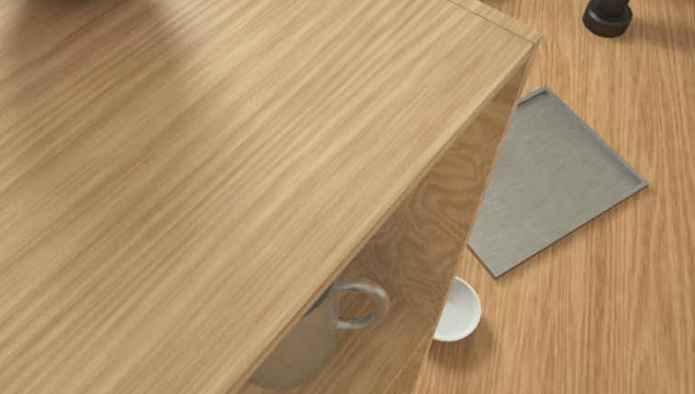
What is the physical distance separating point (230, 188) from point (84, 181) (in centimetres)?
5.2

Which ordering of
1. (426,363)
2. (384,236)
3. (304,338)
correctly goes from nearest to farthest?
(304,338)
(384,236)
(426,363)

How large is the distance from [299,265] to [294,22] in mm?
120

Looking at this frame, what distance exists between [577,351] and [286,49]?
71.2 centimetres

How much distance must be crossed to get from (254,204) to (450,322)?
0.677 meters

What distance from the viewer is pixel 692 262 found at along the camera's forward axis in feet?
3.089

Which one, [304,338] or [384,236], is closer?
[304,338]

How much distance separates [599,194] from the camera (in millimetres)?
998

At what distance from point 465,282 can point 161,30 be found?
0.656 metres

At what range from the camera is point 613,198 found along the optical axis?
0.995 metres

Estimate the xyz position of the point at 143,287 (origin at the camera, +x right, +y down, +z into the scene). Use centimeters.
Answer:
(-6.7, 2.9, 21.9)

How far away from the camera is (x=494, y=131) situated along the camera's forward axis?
1.126ft

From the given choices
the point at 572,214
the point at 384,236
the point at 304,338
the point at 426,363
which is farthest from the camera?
the point at 572,214

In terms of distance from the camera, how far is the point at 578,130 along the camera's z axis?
1066mm

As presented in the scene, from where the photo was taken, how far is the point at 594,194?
39.27 inches

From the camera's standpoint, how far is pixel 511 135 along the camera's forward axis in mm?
1056

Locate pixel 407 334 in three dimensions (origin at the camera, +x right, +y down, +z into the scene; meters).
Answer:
(0.048, 0.110, 0.536)

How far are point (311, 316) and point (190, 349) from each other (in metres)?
0.214

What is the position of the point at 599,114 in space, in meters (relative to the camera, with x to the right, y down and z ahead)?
(0.412, -0.135, 1.092)

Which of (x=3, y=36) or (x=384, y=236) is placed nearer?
(x=3, y=36)

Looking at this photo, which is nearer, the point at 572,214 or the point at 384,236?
the point at 384,236

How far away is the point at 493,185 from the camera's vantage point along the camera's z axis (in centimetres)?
100.1

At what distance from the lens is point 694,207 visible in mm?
994
